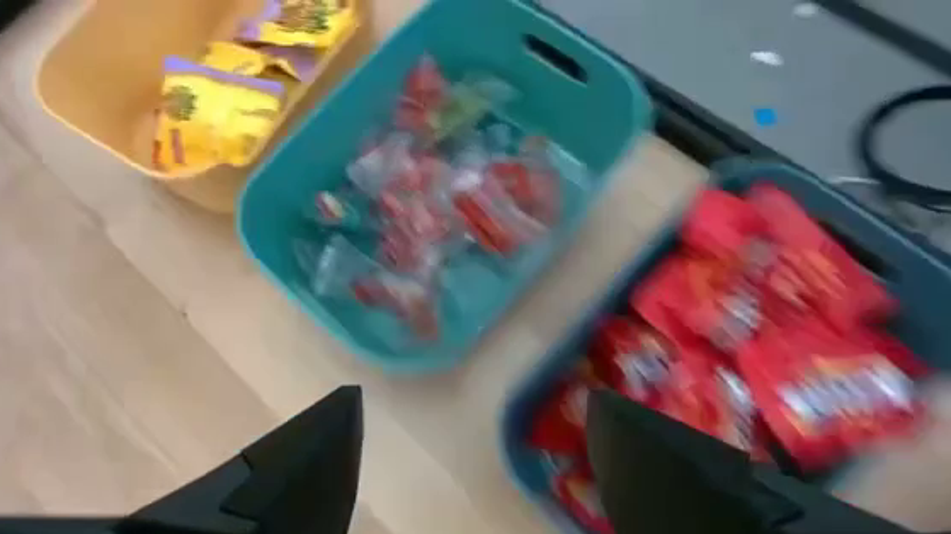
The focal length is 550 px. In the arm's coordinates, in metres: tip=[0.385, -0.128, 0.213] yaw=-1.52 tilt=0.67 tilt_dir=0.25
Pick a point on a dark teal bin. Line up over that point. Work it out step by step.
Dark teal bin: at (921, 283)
Going straight down, the gripper lands at: (499, 445)
Error right in the image: about 0.197 m
Error up in the image: about 0.072 m
Image right, in the arm's axes = (cos(yaw), sin(yaw)) = (cos(-1.52), sin(-1.52)) = (0.051, -0.999)
Image up, in the arm's axes = (-sin(yaw), cos(yaw)) = (0.999, 0.051)
Move = error right * image right + error up * image up = 0.197 * (0.051, -0.999) + 0.072 * (0.999, 0.051) = (0.082, -0.193) m
Goal = tip + move = (0.385, -0.128) + (0.082, -0.193) = (0.467, -0.321) m
Length of the move = sqrt(0.082^2 + (-0.193)^2) = 0.210 m
Lined up before the move (within 0.02 m)? 0.210 >= 0.02, so no
